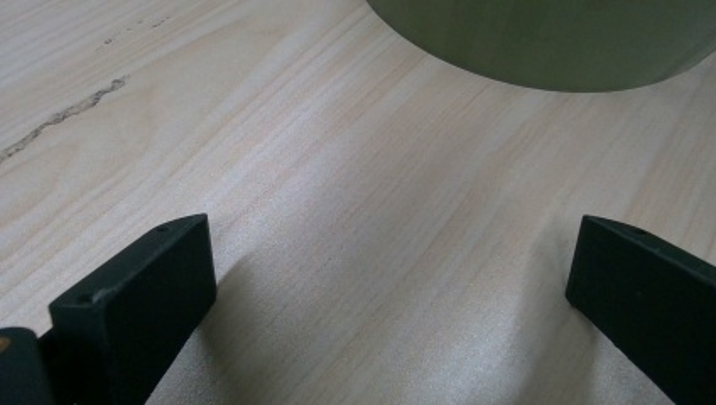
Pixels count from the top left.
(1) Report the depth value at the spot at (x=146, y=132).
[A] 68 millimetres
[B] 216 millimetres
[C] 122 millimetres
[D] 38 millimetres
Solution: [C] 122 millimetres
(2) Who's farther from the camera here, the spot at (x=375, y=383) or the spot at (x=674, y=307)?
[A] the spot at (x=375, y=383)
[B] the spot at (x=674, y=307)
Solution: [A] the spot at (x=375, y=383)
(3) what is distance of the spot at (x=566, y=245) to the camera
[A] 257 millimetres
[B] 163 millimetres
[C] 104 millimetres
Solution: [C] 104 millimetres
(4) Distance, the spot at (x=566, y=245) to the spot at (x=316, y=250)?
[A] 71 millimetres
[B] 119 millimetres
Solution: [A] 71 millimetres
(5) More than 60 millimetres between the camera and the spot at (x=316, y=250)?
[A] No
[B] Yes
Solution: [B] Yes
